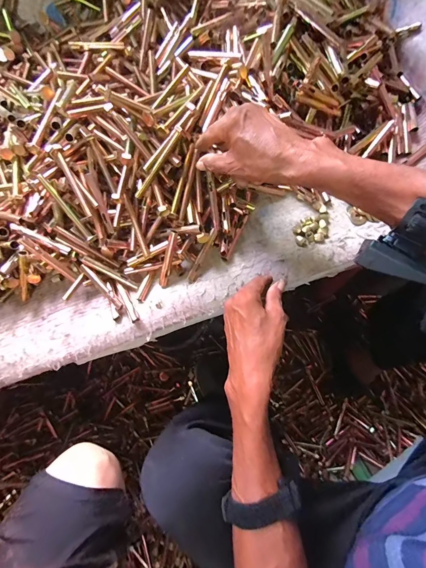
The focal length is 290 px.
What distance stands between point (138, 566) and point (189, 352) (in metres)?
0.494

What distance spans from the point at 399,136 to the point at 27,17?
28.17 inches

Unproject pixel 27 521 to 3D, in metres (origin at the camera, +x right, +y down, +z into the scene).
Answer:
(-0.247, 0.317, 0.382)

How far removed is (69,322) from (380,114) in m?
0.602

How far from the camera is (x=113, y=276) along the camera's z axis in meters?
0.417

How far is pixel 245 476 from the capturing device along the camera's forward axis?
0.949 ft

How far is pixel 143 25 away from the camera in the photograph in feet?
1.500

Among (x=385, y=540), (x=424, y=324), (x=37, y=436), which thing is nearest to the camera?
(x=385, y=540)

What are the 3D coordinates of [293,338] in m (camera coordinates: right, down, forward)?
(0.221, 0.150, 0.786)

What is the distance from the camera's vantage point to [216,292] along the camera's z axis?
0.414 metres

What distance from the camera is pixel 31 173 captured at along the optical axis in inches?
16.06

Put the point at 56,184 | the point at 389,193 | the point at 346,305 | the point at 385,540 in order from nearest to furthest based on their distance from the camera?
the point at 389,193
the point at 385,540
the point at 56,184
the point at 346,305

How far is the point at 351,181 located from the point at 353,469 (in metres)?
0.758

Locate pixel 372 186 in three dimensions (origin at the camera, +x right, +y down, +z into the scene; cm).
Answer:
(15.0, -9.2, 26.9)

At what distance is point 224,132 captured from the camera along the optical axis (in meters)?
0.314

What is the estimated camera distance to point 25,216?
39.0cm

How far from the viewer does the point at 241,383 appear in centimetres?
30.6

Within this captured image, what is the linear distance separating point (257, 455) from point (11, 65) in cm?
69.3

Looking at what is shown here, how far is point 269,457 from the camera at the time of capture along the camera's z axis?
28.9cm

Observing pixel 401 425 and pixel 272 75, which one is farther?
pixel 401 425

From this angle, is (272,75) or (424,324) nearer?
(272,75)

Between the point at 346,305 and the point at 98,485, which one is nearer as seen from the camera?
the point at 98,485

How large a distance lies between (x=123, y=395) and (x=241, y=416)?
588 millimetres
